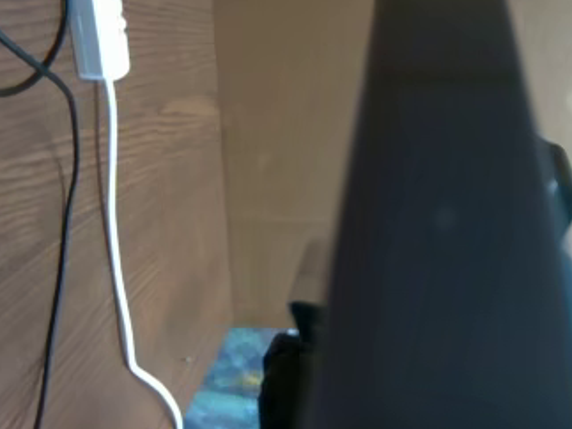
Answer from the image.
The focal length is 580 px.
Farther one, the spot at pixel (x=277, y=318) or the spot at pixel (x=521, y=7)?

the spot at pixel (x=277, y=318)

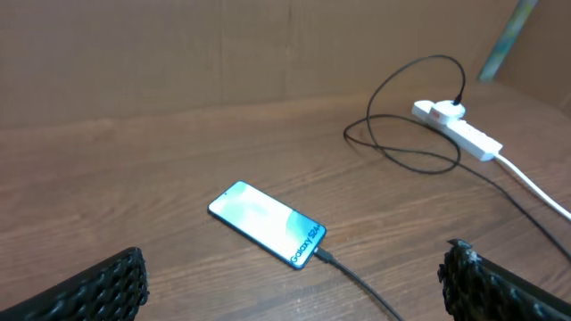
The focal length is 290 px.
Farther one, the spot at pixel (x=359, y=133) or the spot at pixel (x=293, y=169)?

the spot at pixel (x=359, y=133)

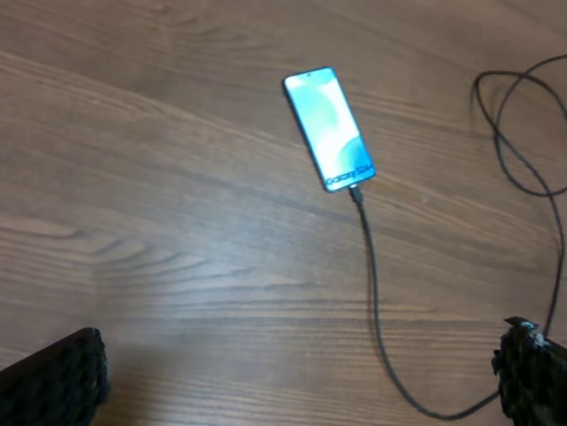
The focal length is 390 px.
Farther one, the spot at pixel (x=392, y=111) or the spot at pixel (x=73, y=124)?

the spot at pixel (x=392, y=111)

